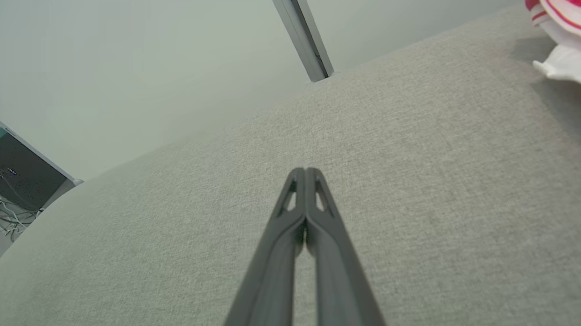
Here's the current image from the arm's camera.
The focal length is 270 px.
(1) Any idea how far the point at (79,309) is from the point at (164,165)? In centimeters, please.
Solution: 20.6 cm.
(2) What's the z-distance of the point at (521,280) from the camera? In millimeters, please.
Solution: 113 mm.
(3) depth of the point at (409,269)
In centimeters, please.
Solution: 13.8 cm.
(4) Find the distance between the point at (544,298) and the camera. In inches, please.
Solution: 4.1 in.
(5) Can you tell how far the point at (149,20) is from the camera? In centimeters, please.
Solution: 63.3 cm.
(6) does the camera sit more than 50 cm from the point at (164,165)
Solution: No.
